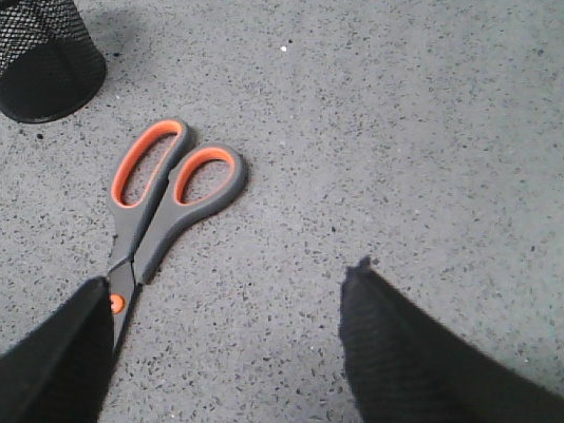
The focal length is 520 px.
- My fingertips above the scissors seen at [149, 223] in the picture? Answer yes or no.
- no
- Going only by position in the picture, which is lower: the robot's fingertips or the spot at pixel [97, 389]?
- the spot at pixel [97, 389]
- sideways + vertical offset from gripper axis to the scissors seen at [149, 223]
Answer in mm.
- left by 43 millimeters, down by 58 millimeters
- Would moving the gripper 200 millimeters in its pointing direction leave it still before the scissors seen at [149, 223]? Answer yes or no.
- no
